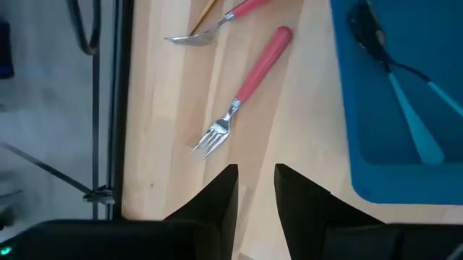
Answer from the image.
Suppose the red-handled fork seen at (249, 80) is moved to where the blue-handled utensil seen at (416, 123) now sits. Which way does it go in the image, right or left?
right

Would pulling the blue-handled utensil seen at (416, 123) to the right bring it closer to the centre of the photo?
no

